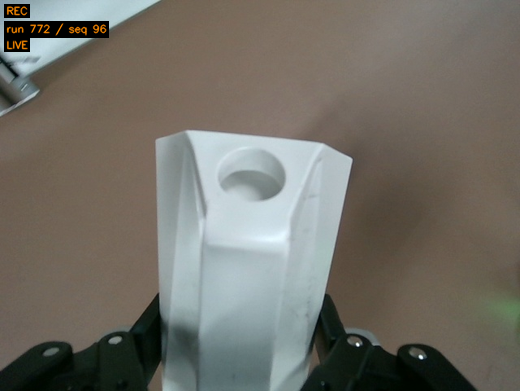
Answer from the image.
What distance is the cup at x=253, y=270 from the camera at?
approximately 97 millimetres
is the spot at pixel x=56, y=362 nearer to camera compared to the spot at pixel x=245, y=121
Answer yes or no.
yes
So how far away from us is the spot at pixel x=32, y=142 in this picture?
approximately 496 millimetres
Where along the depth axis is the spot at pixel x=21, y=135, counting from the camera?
approximately 494 millimetres
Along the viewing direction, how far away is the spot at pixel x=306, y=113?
approximately 626 millimetres
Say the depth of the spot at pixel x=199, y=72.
approximately 590 millimetres
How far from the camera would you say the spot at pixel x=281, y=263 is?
approximately 98 millimetres
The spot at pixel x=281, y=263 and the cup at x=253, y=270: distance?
approximately 9 millimetres
